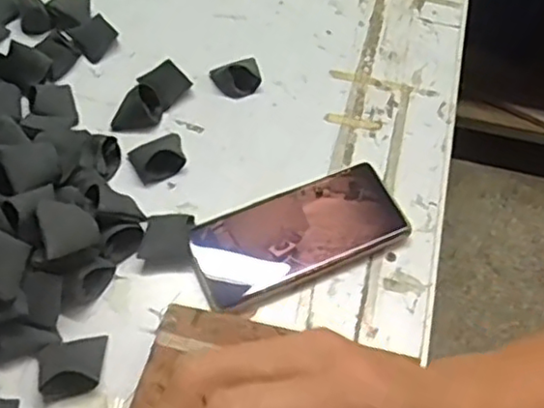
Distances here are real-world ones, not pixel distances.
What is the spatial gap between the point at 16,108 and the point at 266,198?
23.0 cm

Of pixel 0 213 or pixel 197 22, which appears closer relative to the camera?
pixel 0 213

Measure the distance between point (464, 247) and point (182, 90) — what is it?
3.054 ft

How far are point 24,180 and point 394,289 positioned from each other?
0.904 feet

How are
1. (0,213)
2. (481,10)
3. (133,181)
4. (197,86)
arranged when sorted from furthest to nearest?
(481,10) > (197,86) > (133,181) > (0,213)

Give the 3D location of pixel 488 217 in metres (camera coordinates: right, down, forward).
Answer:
(0.476, 0.029, 1.408)

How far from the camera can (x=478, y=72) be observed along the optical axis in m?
1.433

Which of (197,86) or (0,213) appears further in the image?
(197,86)

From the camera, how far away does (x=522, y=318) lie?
4.194 ft

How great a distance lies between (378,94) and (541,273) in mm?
910

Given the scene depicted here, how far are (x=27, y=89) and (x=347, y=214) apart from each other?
0.980 ft

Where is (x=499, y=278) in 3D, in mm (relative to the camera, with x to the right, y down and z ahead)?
(471, 155, 1334)

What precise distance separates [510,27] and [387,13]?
753mm

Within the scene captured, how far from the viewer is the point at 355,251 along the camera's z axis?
50.0cm

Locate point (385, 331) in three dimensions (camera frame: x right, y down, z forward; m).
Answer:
(0.082, 0.091, 0.472)

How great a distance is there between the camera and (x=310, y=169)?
1.805ft

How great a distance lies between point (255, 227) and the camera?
1.674 ft

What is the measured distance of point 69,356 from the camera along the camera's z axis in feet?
1.497

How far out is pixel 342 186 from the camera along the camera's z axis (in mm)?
523

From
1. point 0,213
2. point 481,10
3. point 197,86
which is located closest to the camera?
point 0,213

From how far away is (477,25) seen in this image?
1.307 meters

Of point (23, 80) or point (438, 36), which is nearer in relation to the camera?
point (23, 80)

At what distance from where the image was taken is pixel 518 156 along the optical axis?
4.615 ft
